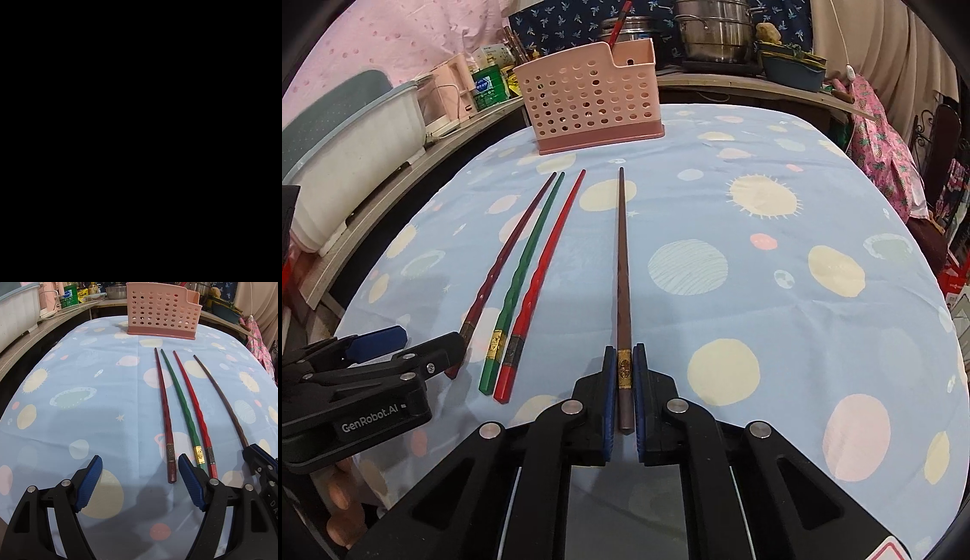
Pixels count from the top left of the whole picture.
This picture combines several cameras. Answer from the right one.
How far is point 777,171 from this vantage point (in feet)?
0.72

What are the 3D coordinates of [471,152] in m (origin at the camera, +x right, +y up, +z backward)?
(-0.364, 0.319, -0.485)

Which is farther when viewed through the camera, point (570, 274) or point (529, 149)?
point (529, 149)

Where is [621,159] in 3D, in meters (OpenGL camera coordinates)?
(-0.008, 0.143, -0.271)

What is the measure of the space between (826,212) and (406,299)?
395 millimetres

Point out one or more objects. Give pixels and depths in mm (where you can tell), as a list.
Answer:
- pink perforated utensil holder [593,97]: 272 mm
- back counter [721,83]: 519 mm
- white tub [346,146]
- brown chopstick [623,275]: 158 mm

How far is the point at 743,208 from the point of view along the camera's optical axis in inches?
7.41

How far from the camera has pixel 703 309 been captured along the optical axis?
5.51 inches

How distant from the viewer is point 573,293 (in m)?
0.16

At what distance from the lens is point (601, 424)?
0.237ft

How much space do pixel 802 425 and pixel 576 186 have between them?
25.9 cm

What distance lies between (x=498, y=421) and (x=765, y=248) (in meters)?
0.19

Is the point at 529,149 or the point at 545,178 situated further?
the point at 529,149

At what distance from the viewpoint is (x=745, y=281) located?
146mm

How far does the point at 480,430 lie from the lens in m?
0.06

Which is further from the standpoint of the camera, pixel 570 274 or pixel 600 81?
pixel 600 81

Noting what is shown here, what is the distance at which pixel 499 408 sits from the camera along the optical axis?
12.1 cm

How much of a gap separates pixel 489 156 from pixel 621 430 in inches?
19.96
